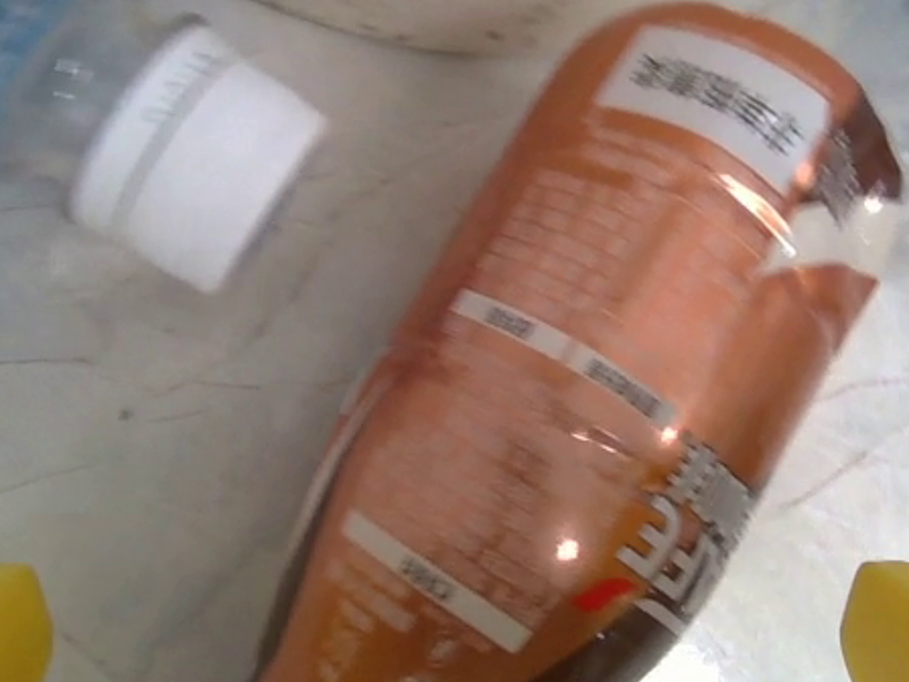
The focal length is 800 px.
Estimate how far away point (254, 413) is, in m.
0.135
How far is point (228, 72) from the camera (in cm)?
9.8
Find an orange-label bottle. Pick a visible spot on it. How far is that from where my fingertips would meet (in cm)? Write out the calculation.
Where the fingertips would meet: at (445, 606), depth: about 9.3 cm
Orange-label bottle: at (546, 469), depth: about 9.4 cm
Forward = object depth - fingertip depth = 9.4 - 9.3 = 0.1 cm
Right of the fingertips: about 1.2 cm
Down from the fingertips: about -1.6 cm
Distance = sqrt(forward^2 + right^2 + down^2) = sqrt(0.1^2 + 1.2^2 + (-1.6)^2) = 2.0 cm
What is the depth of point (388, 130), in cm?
15.1
